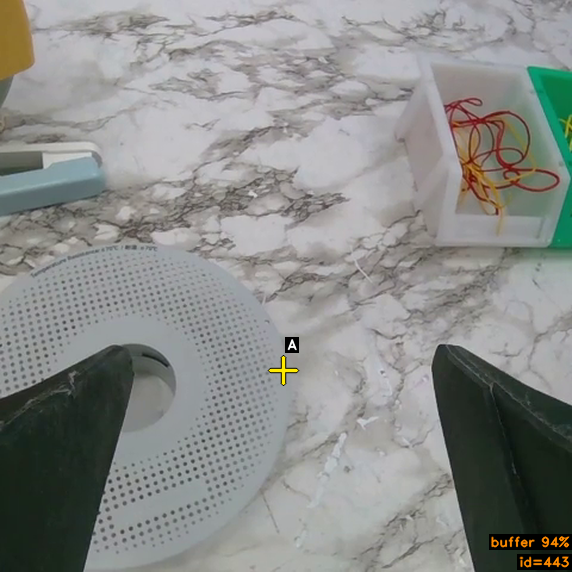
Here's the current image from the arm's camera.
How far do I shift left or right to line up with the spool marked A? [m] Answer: Left: 0.010 m
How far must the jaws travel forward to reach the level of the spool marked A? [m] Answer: 0.097 m
